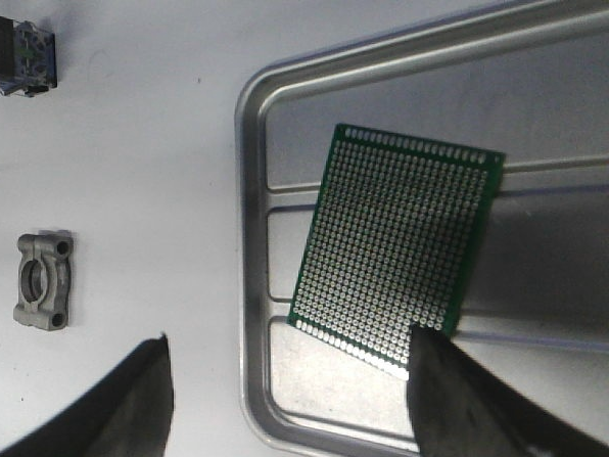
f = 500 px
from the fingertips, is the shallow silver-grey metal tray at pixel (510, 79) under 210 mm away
yes

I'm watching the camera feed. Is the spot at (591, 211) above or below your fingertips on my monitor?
above

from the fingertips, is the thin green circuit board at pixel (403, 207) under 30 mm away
no

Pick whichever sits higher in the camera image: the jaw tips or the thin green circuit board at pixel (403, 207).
the thin green circuit board at pixel (403, 207)

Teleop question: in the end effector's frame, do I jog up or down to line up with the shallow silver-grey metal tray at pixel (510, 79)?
up

